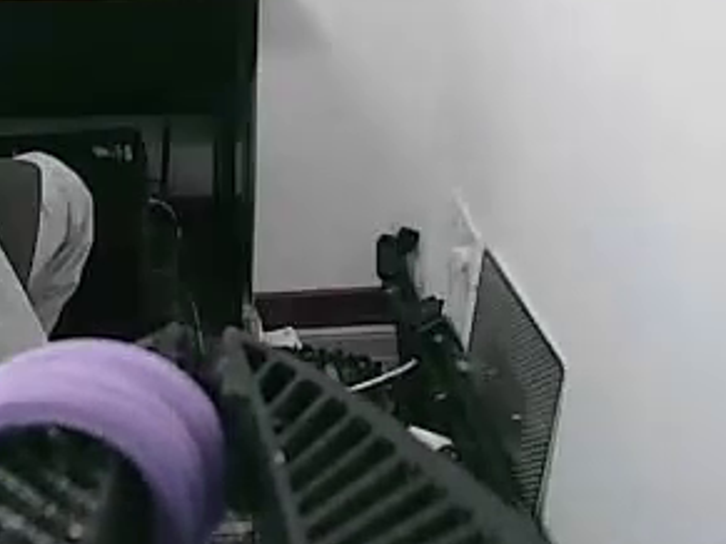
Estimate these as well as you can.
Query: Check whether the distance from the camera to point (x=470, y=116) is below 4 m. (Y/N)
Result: Y.
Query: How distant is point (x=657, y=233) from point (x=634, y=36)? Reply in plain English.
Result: roughly 0.18 m
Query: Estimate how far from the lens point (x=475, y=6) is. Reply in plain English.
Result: Depth: 1.53 m.
